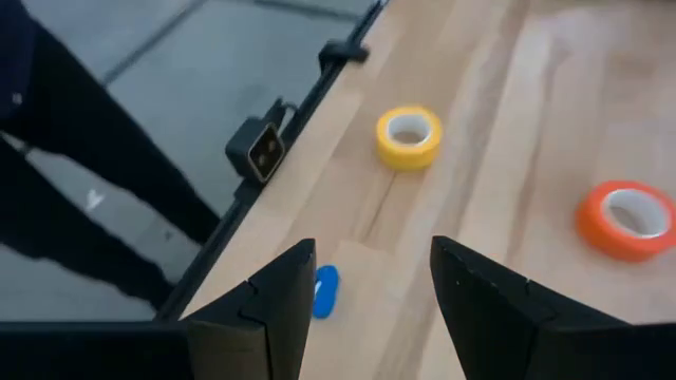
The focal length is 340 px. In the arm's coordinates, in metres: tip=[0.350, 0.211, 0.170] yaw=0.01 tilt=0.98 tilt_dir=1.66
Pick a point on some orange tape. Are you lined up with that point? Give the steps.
Orange tape: at (632, 241)
Spot straight below the gripper: (380, 350)
Gap right in the picture ≈ 0.190 m
Gap up in the picture ≈ 0.066 m
Picture right, in the arm's axes = (cos(yaw), sin(yaw)) = (cos(0.01), sin(0.01)) = (1.000, 0.010)
Picture up, in the arm's axes = (-sin(yaw), cos(yaw)) = (-0.010, 1.000)
Move = gap right × picture right + gap up × picture up = 0.190 × (1.000, 0.010) + 0.066 × (-0.010, 1.000) = (0.189, 0.068) m
New position = tip + move = (0.350, 0.211) + (0.189, 0.068) = (0.539, 0.279) m
Length of the move = √(0.189² + 0.068²) = 0.201 m
Lined up (within 0.02 m)? 0.201 ≥ 0.02, so no
